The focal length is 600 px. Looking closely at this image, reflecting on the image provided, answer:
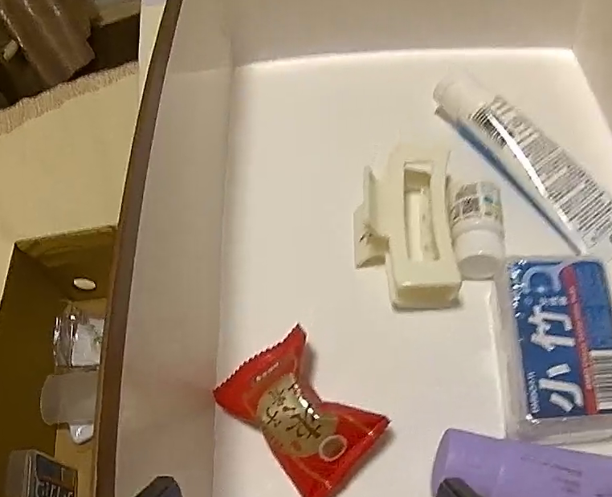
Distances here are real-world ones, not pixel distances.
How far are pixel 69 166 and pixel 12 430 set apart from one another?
15.83 inches

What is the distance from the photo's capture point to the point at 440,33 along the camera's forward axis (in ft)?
1.250

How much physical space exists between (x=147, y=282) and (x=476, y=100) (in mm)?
220

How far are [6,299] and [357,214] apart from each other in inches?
14.73

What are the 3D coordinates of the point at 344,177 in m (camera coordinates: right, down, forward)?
(0.022, -0.041, 0.342)

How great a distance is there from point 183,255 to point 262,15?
0.195 m

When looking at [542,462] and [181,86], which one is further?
[181,86]

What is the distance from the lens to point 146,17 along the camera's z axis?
0.477m

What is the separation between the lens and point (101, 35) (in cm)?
169.1

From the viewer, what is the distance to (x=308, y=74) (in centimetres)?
39.2

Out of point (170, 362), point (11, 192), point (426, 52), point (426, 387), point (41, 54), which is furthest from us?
point (41, 54)

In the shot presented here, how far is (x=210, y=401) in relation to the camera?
0.888ft

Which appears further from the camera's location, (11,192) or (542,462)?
(11,192)

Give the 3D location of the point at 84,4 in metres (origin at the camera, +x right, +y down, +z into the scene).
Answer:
(-0.668, -0.771, 1.651)

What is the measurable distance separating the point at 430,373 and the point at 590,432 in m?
0.081

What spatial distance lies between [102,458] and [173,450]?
0.061 m

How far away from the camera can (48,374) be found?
562 mm

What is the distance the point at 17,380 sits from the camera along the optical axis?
51.2 centimetres

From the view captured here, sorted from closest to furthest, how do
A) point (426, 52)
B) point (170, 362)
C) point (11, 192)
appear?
1. point (170, 362)
2. point (426, 52)
3. point (11, 192)

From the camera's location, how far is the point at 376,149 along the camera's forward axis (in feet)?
1.153

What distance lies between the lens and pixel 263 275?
1.031 ft

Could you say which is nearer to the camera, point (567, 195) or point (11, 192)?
point (567, 195)

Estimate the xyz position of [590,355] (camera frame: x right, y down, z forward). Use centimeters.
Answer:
(12.4, 4.3, 23.7)
